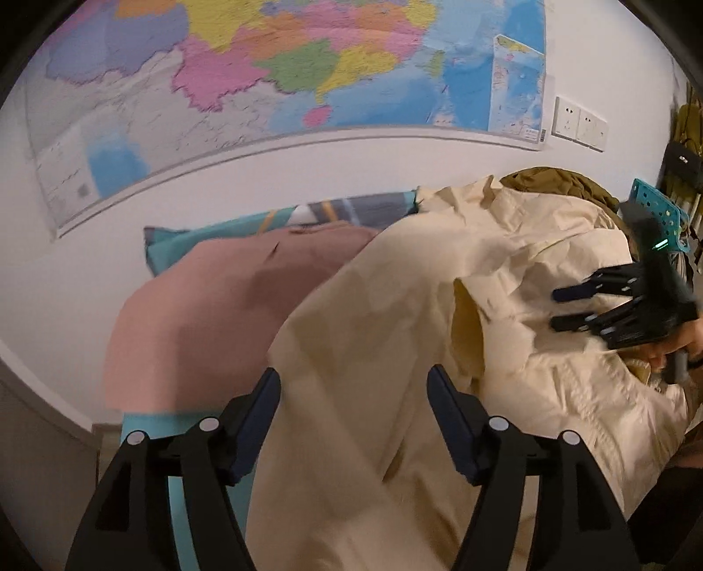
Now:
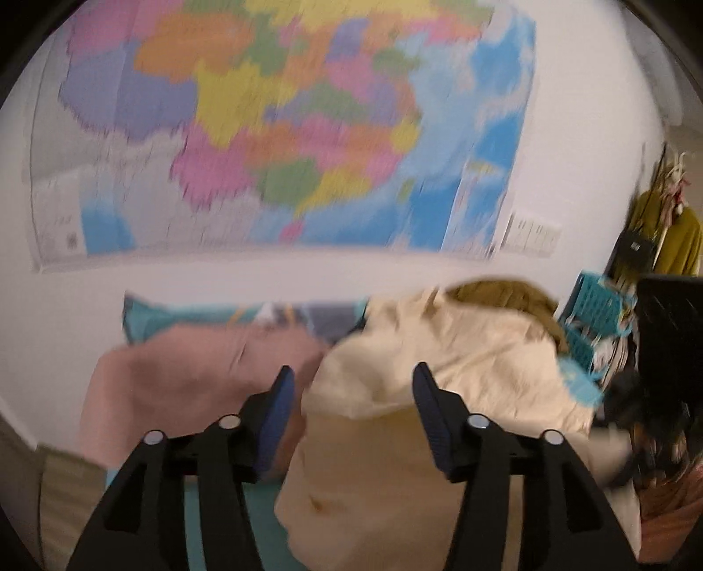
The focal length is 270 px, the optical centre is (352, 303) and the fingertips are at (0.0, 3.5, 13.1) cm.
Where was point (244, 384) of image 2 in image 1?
[280, 288]
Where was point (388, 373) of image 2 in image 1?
[450, 262]
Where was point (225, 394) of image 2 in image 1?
[260, 303]
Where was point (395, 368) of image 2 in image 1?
[458, 256]
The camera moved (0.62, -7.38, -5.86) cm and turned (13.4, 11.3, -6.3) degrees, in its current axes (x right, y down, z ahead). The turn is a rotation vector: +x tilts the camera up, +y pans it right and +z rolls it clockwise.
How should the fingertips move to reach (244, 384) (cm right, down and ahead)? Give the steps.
In image 1: (280, 288)
Lens distortion: too large to triangulate
Depth by eye ~ 29.3 cm
Right of the camera ~ -12.8 cm
Down from the camera ~ 9.7 cm
From the fingertips = (right, down, depth) - fingertips = (-12.8, 9.7, 29.3) - (0.0, 3.5, 13.1) = (-12.8, 6.2, 16.2) cm
Would closing now pinch that exact spot? no
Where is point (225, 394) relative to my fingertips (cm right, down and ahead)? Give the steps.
In image 1: (260, 303)
Lens distortion: too large to triangulate
Depth by eye ~ 28.1 cm
Right of the camera ~ -15.1 cm
Down from the camera ~ 10.8 cm
From the fingertips = (right, down, depth) - fingertips = (-15.1, 10.8, 28.1) - (0.0, 3.5, 13.1) = (-15.1, 7.3, 15.0) cm
Would closing now pinch that exact spot? no
